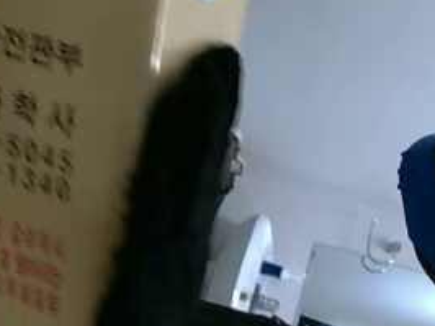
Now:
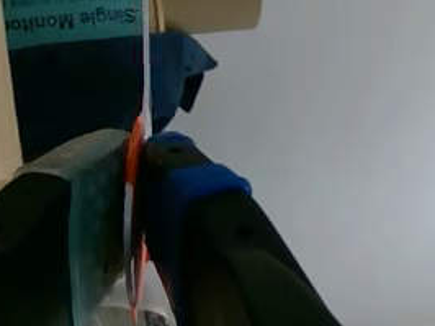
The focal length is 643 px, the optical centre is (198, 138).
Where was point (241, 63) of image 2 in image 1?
out of view
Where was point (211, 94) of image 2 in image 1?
out of view
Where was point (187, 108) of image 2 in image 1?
out of view
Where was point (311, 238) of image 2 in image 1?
[409, 110]
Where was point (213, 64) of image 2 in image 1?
out of view
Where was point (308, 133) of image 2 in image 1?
out of view
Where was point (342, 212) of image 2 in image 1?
out of view
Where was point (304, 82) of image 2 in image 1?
out of view
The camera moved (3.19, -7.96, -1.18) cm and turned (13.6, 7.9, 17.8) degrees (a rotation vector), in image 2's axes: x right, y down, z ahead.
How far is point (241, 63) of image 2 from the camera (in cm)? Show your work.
Same point in image 1: out of view, so can't triangulate
Estimated depth ≈ 132.9 cm
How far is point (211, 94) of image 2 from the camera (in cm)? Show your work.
Same point in image 1: out of view, so can't triangulate
Estimated depth ≈ 140.7 cm
